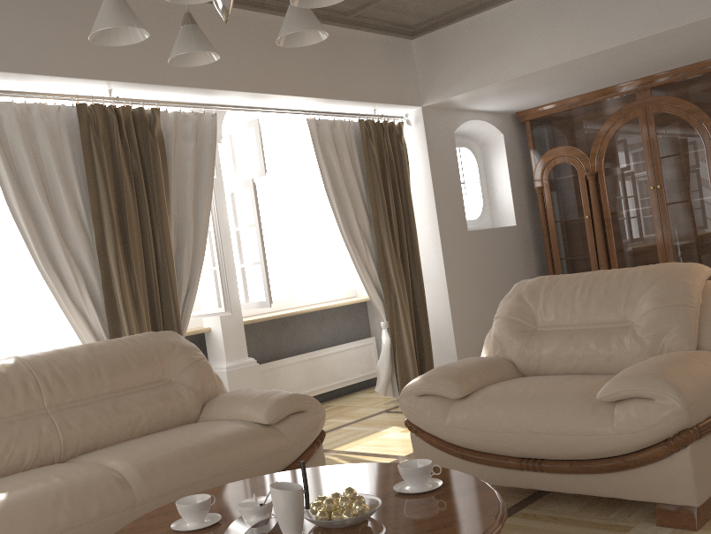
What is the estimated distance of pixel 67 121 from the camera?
4307 mm

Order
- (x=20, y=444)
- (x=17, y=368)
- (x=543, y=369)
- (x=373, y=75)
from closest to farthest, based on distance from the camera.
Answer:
1. (x=20, y=444)
2. (x=17, y=368)
3. (x=543, y=369)
4. (x=373, y=75)

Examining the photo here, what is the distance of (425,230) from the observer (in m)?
6.57

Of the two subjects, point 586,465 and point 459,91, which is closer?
point 586,465

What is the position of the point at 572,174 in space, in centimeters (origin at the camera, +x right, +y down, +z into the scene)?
(196, -84, 721)

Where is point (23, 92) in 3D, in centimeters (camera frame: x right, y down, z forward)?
(-175, -92, 405)

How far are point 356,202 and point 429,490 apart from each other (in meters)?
3.89

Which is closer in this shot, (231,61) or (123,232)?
(123,232)

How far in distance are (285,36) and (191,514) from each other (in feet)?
4.89

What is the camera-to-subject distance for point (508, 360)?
12.6 feet

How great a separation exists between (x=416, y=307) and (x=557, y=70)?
209 centimetres

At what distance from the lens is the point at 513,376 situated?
3.74m

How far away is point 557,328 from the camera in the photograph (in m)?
3.71

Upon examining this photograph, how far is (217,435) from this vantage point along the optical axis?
324 cm

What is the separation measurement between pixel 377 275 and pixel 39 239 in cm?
272

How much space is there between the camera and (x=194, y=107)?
4.95m

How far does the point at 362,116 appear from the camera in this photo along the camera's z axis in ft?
20.2

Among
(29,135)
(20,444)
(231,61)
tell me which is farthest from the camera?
(231,61)

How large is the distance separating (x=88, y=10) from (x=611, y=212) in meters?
4.70

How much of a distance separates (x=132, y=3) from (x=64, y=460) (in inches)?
104

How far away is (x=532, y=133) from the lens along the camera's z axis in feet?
24.4

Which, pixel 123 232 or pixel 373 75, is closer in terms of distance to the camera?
pixel 123 232

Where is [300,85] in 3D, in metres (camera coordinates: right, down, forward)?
(-0.38, -1.26, 5.45)
